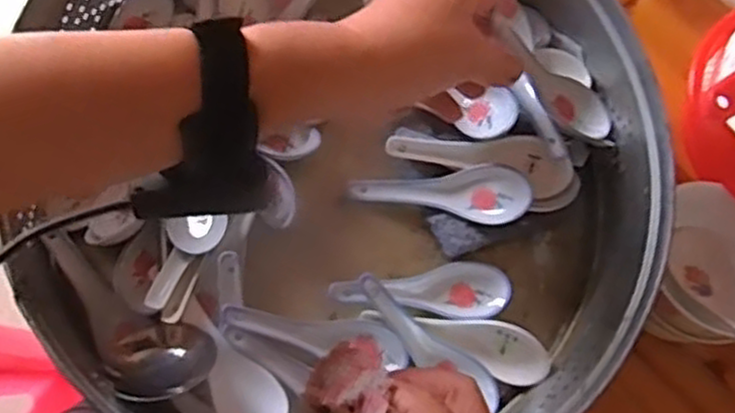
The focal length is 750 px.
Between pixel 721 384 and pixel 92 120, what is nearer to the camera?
pixel 92 120

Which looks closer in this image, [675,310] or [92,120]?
[92,120]

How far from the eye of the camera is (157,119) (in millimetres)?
318

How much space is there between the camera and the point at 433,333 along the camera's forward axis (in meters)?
0.513

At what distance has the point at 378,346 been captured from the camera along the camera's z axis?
1.677ft

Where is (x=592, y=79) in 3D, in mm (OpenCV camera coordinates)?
(153, -87, 523)

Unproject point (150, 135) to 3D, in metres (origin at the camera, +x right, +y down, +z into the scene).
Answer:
(-0.094, -0.031, 0.322)

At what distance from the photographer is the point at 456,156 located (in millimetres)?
519

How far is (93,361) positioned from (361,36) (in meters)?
0.261

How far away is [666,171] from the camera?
0.449 meters

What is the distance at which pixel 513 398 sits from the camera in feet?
1.667

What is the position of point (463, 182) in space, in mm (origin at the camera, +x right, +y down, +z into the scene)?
(65, -17, 520)

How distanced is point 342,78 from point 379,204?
18.7cm

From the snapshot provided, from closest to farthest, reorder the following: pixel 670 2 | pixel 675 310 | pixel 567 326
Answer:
pixel 675 310 < pixel 567 326 < pixel 670 2

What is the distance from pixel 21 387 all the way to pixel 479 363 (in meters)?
0.359

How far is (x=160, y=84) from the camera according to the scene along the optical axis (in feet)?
1.026

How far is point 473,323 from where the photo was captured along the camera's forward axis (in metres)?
0.512

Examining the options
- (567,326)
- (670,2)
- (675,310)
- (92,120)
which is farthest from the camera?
(670,2)

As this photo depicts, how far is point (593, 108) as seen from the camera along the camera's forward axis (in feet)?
1.712

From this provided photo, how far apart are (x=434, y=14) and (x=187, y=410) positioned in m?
0.274

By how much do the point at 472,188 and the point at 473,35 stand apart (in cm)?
14.3

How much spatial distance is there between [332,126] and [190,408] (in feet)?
0.694

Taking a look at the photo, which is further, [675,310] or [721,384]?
[721,384]
